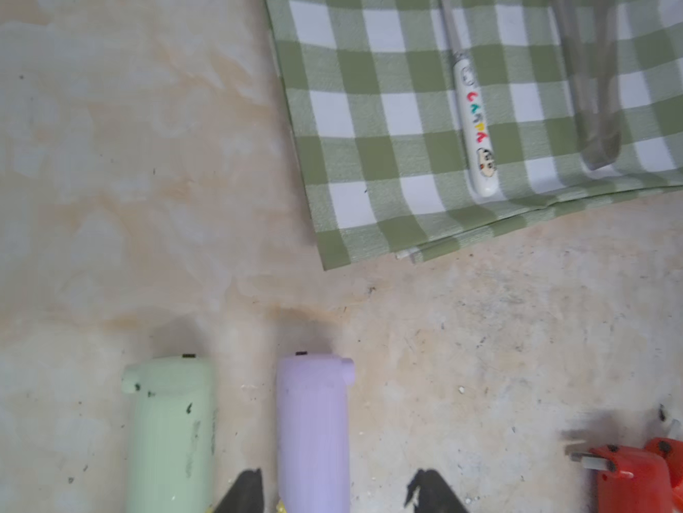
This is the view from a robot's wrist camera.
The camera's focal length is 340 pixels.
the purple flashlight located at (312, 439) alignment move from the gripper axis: left: 1 centimeter, down: 5 centimeters
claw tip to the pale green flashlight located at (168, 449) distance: 9 centimeters
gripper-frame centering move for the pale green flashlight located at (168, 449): left: 7 centimeters, down: 4 centimeters
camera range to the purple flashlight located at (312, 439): 16 centimeters
